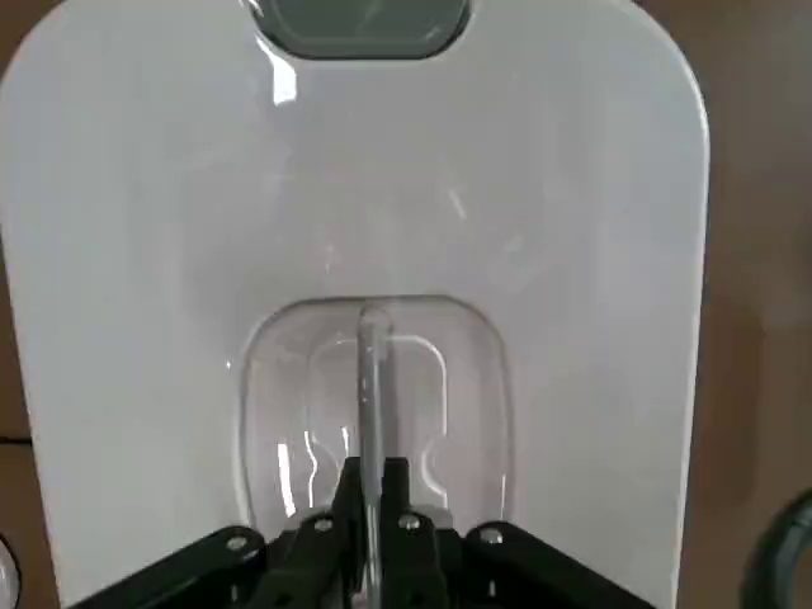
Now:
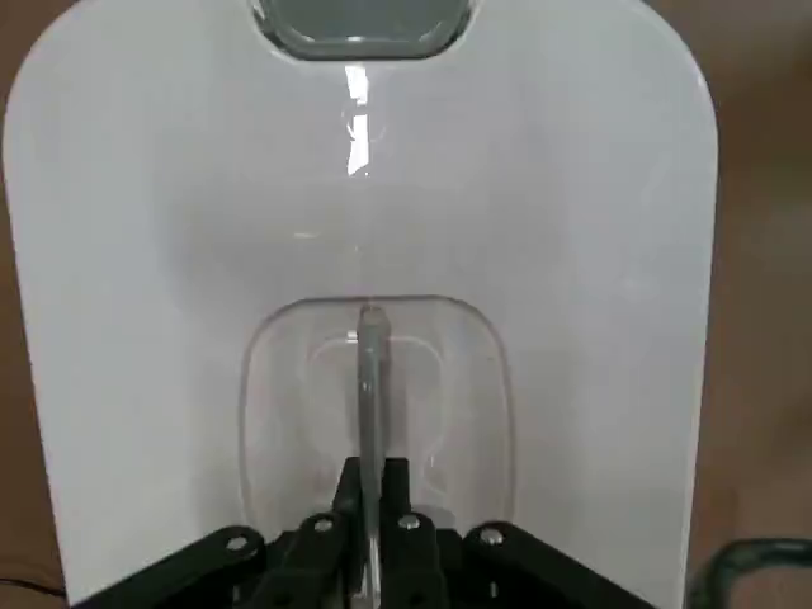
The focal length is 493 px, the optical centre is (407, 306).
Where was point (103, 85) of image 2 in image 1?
out of view
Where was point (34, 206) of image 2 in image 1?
out of view
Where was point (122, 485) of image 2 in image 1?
out of view
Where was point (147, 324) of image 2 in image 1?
out of view
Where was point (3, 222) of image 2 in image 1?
out of view
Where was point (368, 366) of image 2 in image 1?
moved
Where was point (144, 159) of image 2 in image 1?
out of view
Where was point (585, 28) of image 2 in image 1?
out of view
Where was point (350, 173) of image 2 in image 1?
out of view
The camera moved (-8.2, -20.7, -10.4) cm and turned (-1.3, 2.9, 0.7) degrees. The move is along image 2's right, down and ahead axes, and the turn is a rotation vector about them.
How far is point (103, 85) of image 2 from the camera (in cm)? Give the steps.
Same point in image 1: out of view, so can't triangulate
Depth by eye ≈ 14.5 cm
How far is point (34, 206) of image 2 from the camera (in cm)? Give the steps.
Same point in image 1: out of view, so can't triangulate
Depth by eye ≈ 15.1 cm
